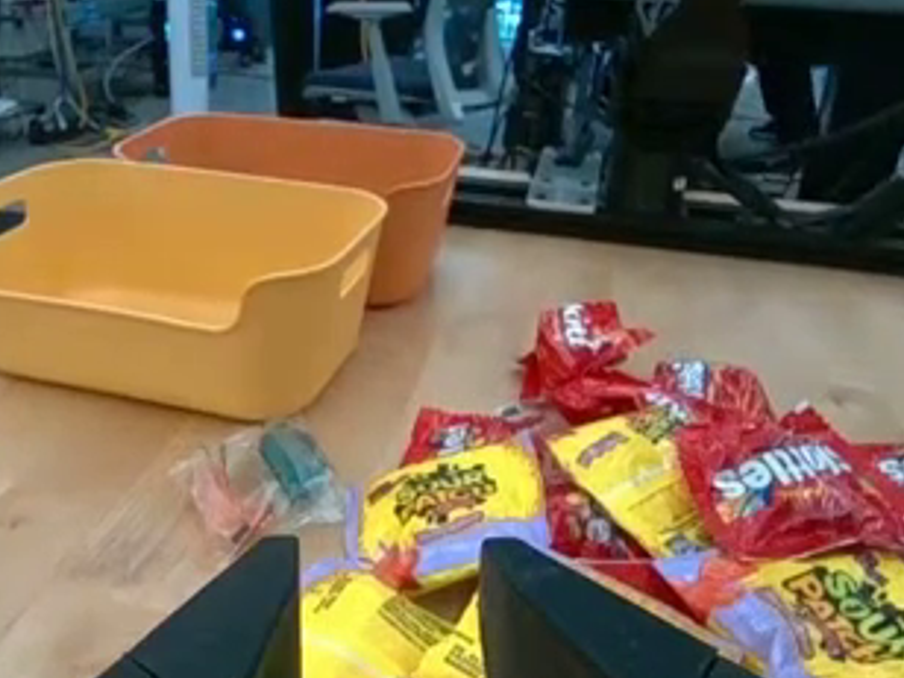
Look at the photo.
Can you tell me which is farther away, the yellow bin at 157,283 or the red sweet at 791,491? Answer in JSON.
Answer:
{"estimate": "yellow bin"}
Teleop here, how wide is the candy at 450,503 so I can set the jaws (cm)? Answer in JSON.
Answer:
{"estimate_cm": 7.2}
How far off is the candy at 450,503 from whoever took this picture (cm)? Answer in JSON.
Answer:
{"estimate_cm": 34.7}
